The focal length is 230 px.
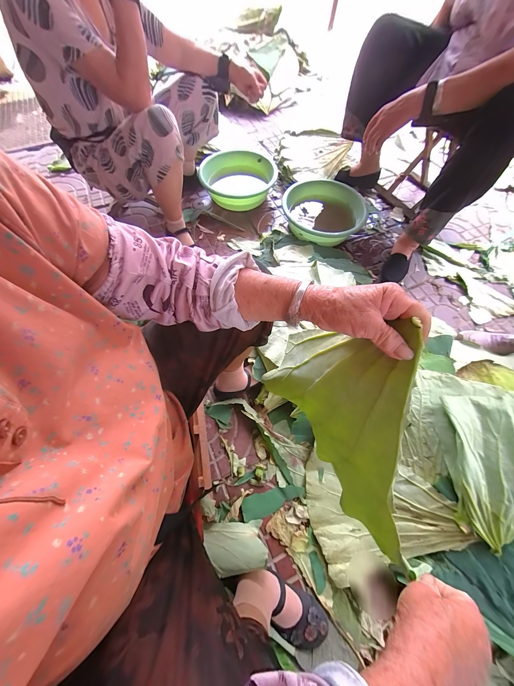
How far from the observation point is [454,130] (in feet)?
2.55

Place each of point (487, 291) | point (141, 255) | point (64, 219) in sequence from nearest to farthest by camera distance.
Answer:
1. point (64, 219)
2. point (141, 255)
3. point (487, 291)

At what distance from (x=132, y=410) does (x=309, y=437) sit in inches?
20.50

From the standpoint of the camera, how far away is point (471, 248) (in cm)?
99.9

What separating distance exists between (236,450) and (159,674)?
1.450 ft

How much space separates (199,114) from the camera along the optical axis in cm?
87.9

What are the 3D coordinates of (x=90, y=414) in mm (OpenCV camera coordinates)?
(-156, 67, 220)

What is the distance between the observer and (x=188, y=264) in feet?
0.96

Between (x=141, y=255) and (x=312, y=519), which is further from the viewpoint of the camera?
(x=312, y=519)

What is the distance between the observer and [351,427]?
31.0cm

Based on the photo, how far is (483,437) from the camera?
51.3 centimetres

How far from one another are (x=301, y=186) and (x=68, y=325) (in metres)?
1.16

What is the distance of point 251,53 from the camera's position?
1413mm

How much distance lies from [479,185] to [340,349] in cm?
73.8

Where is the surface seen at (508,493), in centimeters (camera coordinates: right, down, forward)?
(49.9, 29.7, 46.3)

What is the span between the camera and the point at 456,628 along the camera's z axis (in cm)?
20.5

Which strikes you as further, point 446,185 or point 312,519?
point 446,185

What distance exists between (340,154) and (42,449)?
1.42 m

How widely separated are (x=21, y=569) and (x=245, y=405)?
58.2 centimetres

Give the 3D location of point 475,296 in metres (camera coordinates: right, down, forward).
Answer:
(0.838, -0.177, 0.894)

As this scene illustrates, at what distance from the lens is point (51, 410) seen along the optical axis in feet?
0.64

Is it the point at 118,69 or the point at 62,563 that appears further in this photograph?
the point at 118,69

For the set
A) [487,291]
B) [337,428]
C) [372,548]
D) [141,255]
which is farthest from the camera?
[487,291]
